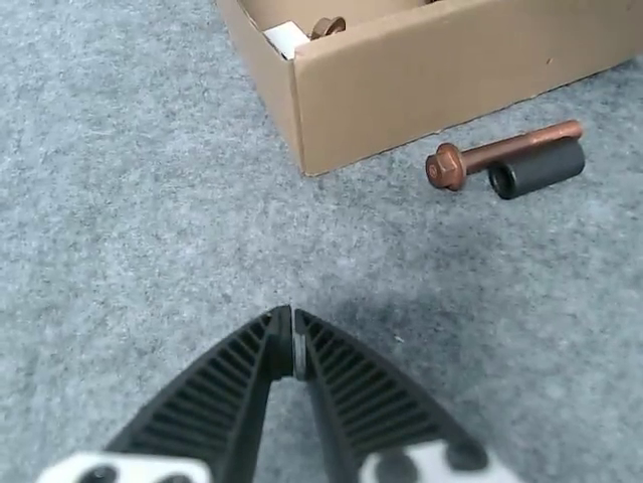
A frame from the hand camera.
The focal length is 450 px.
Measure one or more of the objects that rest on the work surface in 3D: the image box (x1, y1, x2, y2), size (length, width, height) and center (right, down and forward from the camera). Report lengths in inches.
black cylindrical tube: [488, 138, 586, 199]; [1.4, 0.7, 0.6]; [3.6, -1.1, 7.7] in

